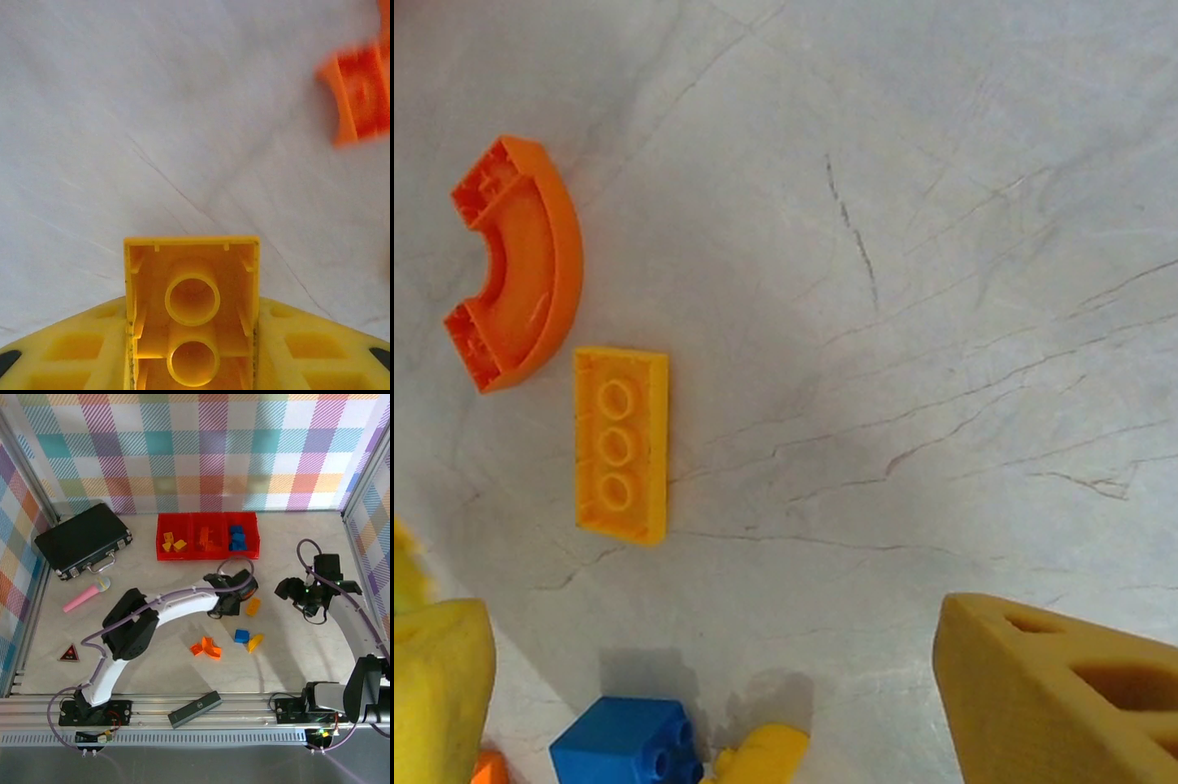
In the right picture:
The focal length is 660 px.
Tell me whether the hand should shift up or down, as the wrist camera sees it, to point at the yellow brick at (753,759).
down
To get the tool pointing straight at the blue brick at (623,751), which way do I go and by how much?
left: 28 mm; down: 134 mm
Would the gripper have to move left or right to meet the yellow brick at (753,759)?
right
